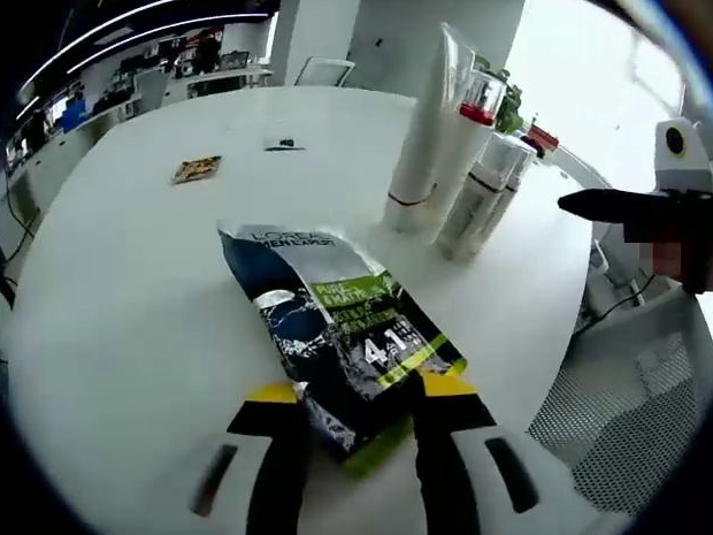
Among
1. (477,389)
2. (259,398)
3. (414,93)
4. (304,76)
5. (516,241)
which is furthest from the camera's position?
(414,93)

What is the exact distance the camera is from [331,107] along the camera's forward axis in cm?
55.6

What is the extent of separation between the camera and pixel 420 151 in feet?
0.555

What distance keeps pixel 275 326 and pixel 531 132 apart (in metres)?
1.715

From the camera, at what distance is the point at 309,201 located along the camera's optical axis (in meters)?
0.240

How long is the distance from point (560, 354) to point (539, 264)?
0.435 ft

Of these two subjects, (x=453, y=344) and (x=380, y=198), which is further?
(x=380, y=198)

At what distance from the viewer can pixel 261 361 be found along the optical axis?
13.0 cm

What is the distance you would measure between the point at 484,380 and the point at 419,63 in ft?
10.337

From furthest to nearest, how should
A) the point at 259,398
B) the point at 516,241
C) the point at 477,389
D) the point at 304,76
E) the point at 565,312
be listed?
the point at 304,76 > the point at 516,241 > the point at 565,312 > the point at 477,389 > the point at 259,398

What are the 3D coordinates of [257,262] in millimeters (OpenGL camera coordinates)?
(-55, 2, -126)

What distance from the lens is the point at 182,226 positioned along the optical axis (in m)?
0.187

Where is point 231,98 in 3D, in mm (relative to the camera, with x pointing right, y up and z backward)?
(-418, 559, -585)

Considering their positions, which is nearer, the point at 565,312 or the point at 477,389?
the point at 477,389

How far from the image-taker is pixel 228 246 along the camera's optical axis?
126 millimetres

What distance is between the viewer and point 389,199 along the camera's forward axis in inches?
8.40

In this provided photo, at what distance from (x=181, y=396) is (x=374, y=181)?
0.966 feet

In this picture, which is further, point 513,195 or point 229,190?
point 229,190

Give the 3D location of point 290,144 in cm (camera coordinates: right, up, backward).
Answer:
(-10.2, 18.8, -33.0)

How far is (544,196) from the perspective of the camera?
1.552ft

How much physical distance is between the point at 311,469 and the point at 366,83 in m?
3.730

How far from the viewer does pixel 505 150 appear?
0.447ft

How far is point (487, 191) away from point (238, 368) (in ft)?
0.680
